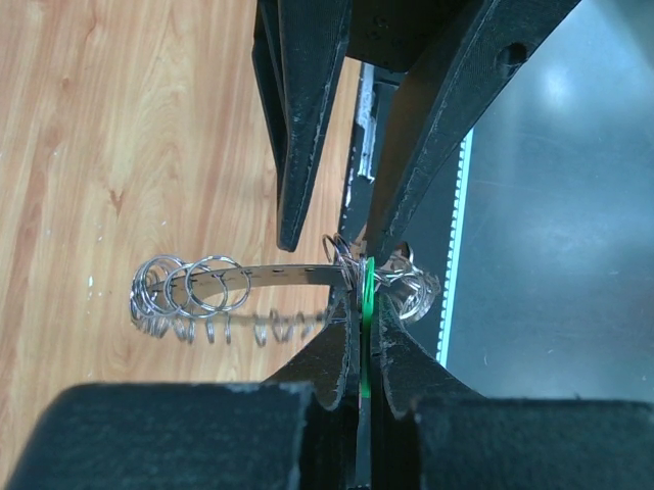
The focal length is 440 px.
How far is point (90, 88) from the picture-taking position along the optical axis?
1.359 ft

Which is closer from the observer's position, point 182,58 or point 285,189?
point 285,189

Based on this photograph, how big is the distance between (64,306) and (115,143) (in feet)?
0.49

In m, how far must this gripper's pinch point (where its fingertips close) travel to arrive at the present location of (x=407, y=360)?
0.06

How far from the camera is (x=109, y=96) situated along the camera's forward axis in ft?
1.37

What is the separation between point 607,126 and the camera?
50.6 cm

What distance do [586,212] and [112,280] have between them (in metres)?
0.51

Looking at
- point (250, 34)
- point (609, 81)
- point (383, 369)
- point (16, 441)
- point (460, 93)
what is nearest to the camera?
point (383, 369)

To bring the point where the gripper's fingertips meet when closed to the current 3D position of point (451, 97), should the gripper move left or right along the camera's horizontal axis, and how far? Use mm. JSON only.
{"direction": "right", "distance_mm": 21}

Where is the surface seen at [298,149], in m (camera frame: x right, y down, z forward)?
(-0.008, -0.027, 0.128)

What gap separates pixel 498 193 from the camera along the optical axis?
474mm

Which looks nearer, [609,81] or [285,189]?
[285,189]

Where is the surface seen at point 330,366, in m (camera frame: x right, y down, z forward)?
(0.001, 0.024, 0.086)

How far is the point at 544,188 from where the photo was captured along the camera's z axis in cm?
48.4

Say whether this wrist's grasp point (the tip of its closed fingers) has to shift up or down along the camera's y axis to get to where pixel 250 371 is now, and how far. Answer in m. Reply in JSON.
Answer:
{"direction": "down", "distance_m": 0.099}

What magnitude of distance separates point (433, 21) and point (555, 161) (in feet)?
1.38

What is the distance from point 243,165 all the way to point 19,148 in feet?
0.61

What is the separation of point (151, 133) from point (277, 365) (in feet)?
0.80

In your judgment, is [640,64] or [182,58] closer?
[182,58]

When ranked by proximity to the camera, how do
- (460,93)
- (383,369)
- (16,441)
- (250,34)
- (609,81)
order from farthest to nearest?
(609,81), (250,34), (16,441), (460,93), (383,369)

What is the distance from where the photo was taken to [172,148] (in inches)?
16.63

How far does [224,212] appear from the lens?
1.399ft

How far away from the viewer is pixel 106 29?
42.0 cm

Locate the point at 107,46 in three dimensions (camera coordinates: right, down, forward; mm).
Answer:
(-197, -180, 419)

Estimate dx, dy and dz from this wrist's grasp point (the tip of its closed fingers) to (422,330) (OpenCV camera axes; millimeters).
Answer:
(86, 69, 299)

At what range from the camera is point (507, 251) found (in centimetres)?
47.1

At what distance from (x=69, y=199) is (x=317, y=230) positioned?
0.22 metres
